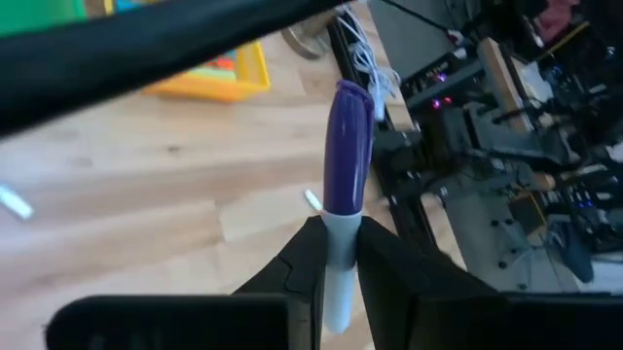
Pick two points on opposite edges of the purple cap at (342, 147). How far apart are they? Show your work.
Actual size ≈ 1.3 cm
Opposite edges: (326, 145), (371, 151)
Size in pixels = sqrt((371 - 326)^2 + (151 - 145)^2) = 45 px
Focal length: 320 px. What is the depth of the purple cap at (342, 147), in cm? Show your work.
Depth = focal length * actual size / size in pixels = 320 * 1.3 / 45 = 9.2 cm
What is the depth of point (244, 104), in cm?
39.3
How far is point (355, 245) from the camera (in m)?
0.098
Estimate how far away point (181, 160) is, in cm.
31.6
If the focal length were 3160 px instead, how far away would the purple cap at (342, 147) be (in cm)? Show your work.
Depth = focal length * actual size / size in pixels = 3160 * 1.3 / 45 = 91.3 cm
